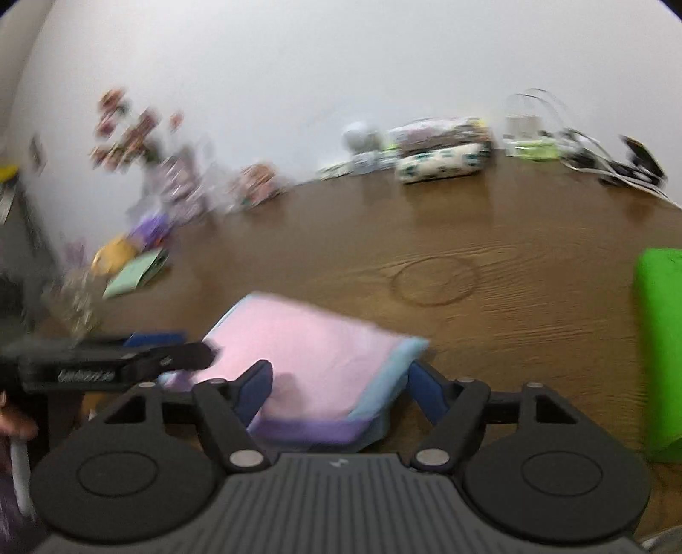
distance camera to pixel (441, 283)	25.8 centimeters
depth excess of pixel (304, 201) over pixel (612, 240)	42.8 centimeters
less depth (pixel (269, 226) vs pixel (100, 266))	Pixel (269, 226)
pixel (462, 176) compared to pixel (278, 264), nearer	Pixel (278, 264)
